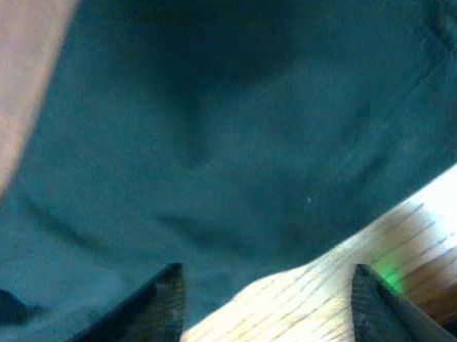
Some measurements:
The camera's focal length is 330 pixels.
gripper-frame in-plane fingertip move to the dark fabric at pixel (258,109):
0.004m to the left, 0.040m up.
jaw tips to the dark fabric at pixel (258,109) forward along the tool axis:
0.049m.
